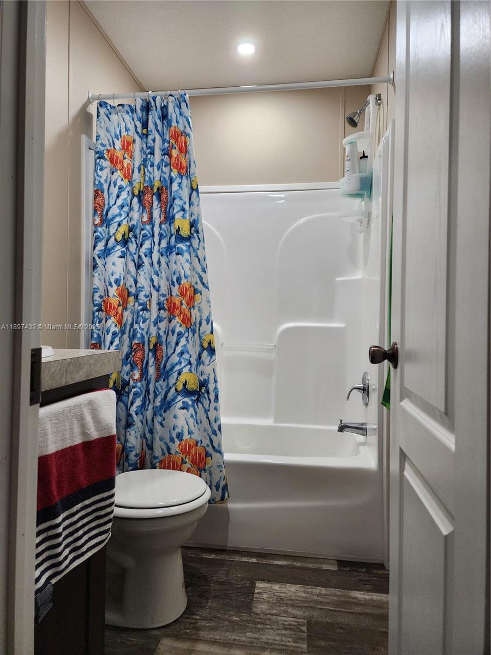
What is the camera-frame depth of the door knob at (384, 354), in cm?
108.2
